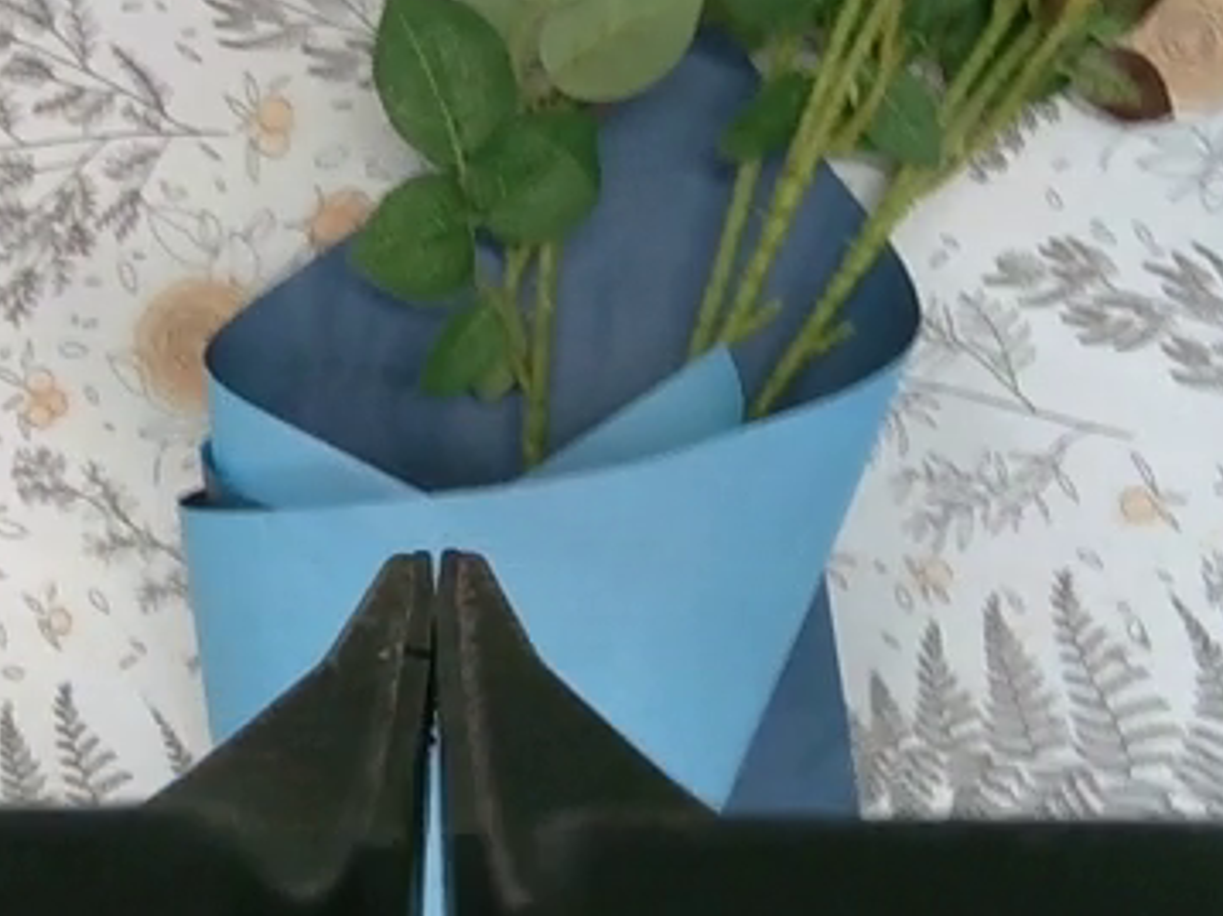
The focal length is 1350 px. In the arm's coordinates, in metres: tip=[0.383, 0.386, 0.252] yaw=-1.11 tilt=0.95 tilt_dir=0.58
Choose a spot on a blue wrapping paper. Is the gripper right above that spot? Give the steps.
Blue wrapping paper: pixel (657, 551)
Spot straight below the gripper: (549, 547)
Offset right in the image ~ 0.022 m
Offset up in the image ~ -0.001 m
Image right, in the arm's axes = (cos(yaw), sin(yaw)) = (cos(-1.11), sin(-1.11)) = (0.445, -0.896)
Image up, in the arm's axes = (-sin(yaw), cos(yaw)) = (0.896, 0.445)
Move = offset right * image right + offset up * image up = 0.022 * (0.445, -0.896) + (-0.001) * (0.896, 0.445) = (0.009, -0.020) m
Goal = tip + move = (0.383, 0.386) + (0.009, -0.020) = (0.392, 0.366) m
Distance to move = sqrt(0.009**2 + (-0.020)**2) = 0.022 m
Lined up (within 0.02 m)? 0.022 >= 0.02, so no
